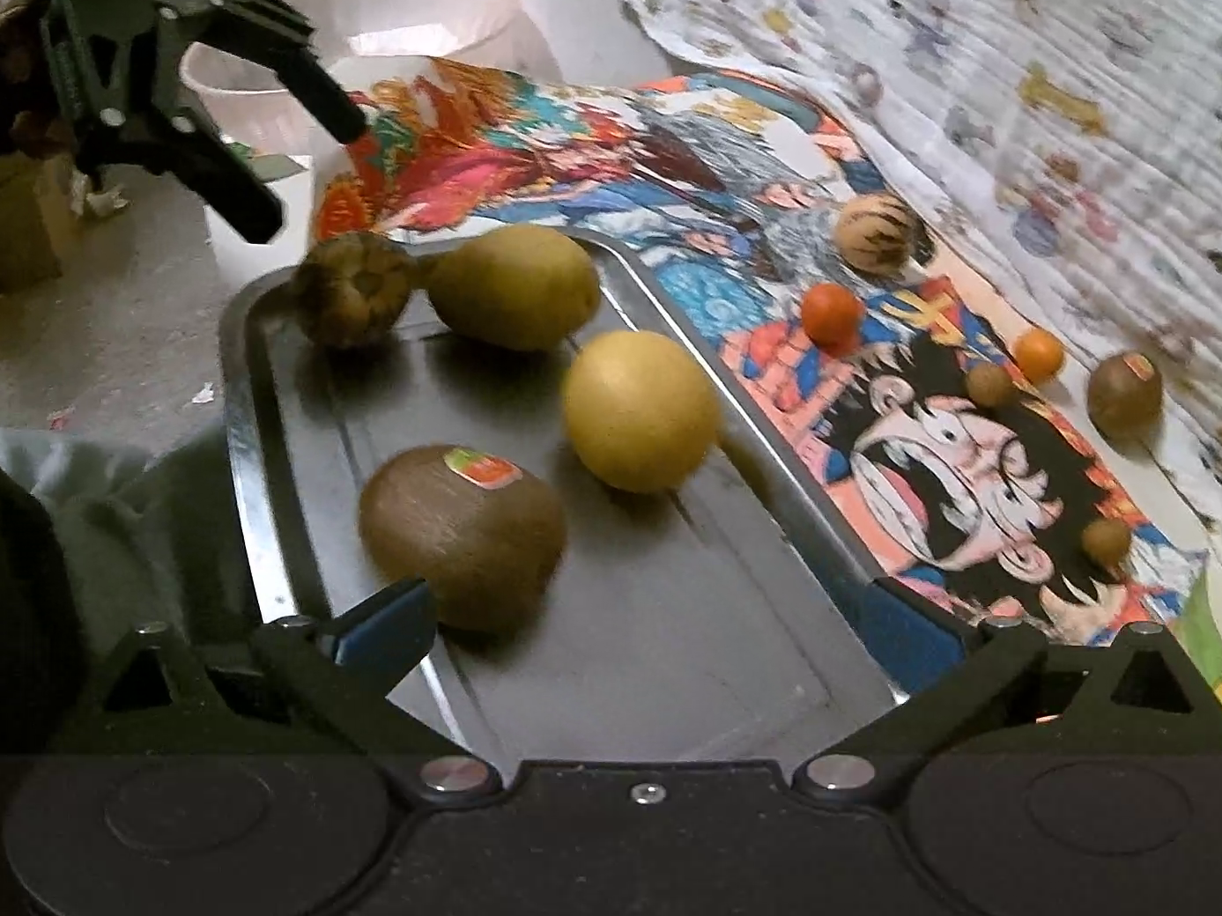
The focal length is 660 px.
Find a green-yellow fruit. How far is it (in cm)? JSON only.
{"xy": [516, 288], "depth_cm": 25.3}
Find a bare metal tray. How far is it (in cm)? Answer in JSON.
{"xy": [687, 634], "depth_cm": 22.0}
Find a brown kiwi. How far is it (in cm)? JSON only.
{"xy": [462, 519], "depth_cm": 17.7}
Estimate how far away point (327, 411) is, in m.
0.243
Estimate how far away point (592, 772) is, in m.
0.055
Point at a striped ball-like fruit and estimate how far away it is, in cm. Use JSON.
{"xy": [873, 232], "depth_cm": 37.1}
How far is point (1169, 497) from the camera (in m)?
0.340
